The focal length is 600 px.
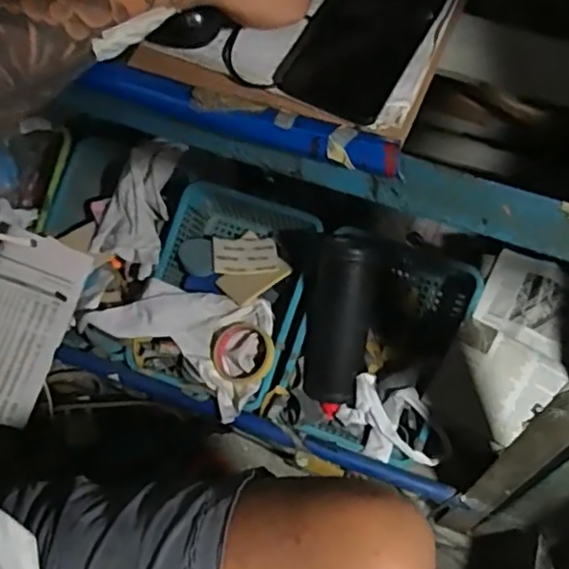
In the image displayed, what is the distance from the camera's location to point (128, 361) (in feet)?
2.98

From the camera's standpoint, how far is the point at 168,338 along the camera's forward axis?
35.89 inches

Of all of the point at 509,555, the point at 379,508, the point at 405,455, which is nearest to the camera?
the point at 379,508

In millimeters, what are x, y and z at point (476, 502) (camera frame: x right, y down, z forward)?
(258, 296, 791)

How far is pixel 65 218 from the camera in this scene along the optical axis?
3.375 feet

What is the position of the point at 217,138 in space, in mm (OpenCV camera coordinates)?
(-48, -102, 438)

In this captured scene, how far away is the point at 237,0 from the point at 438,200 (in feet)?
0.63

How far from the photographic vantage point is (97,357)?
0.92m

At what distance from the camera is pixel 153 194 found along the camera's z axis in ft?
3.17

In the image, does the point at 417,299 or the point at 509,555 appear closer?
the point at 417,299

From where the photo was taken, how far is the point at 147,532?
1.460ft

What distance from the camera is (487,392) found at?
2.711 ft

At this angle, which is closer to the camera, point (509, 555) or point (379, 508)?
point (379, 508)

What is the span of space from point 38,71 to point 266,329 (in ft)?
1.88

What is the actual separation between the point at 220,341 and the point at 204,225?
22.2 cm

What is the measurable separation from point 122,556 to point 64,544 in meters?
0.06

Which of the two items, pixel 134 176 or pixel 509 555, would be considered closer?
pixel 134 176

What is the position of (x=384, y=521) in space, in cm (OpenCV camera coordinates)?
(6.9, 16.5, 40.5)

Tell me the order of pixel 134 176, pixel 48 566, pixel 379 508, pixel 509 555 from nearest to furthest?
pixel 379 508, pixel 48 566, pixel 134 176, pixel 509 555

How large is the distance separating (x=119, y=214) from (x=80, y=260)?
10.3 centimetres

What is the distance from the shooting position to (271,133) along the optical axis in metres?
0.41

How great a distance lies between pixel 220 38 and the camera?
0.49 metres

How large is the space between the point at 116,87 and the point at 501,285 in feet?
2.09
